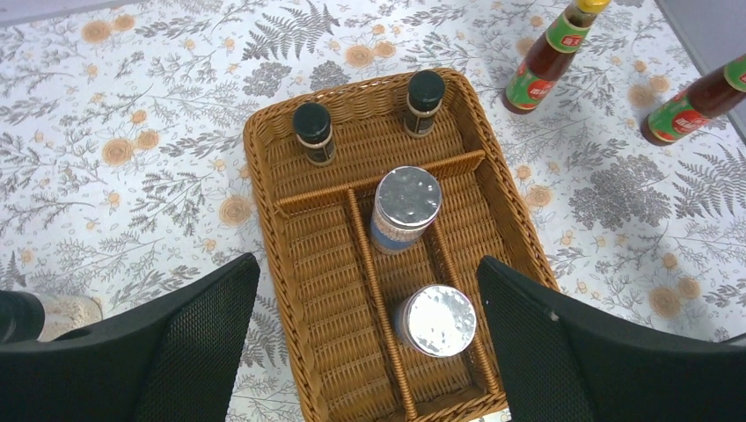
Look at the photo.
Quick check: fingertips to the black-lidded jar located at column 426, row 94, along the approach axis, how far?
284 millimetres
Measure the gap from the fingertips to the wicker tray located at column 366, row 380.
329 millimetres
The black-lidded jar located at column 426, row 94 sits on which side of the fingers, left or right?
Right
